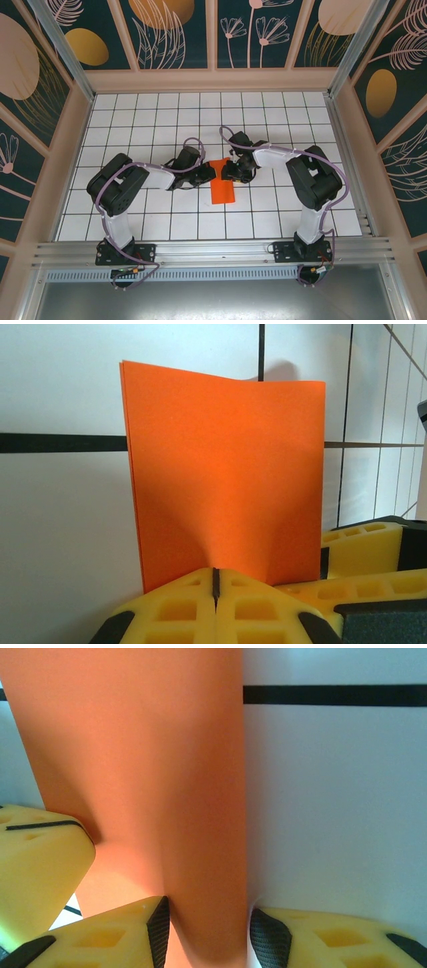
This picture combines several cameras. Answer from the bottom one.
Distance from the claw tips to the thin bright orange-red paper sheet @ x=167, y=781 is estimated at 0.049 m.
